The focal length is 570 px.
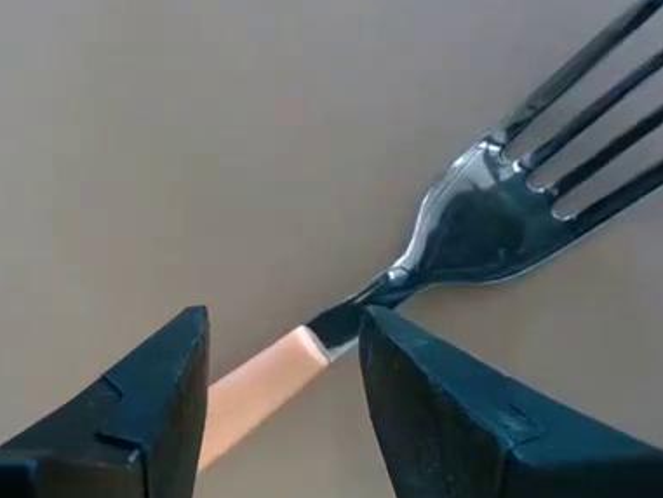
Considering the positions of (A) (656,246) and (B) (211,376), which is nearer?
(A) (656,246)

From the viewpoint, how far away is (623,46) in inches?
4.22

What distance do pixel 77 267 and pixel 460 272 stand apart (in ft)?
0.365

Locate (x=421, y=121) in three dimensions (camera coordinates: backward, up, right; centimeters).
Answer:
(-12.2, 2.7, 1.8)

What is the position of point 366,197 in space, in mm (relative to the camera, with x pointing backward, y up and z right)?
(-129, 11, 7)

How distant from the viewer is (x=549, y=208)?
4.51 inches

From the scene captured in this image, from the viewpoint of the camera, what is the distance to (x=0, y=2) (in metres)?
0.160

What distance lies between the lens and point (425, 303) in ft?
0.423

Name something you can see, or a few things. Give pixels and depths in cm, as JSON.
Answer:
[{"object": "fork", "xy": [508, 211], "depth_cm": 11.5}]

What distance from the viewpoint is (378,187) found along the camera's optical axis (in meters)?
0.128

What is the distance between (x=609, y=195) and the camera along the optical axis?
11.2 centimetres

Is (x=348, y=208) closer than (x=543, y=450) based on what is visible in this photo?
No

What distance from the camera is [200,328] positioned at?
0.301 feet

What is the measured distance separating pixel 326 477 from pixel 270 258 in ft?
0.189

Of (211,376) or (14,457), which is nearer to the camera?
(14,457)

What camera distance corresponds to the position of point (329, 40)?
0.125 m

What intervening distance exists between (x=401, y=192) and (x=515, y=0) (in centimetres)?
4.2
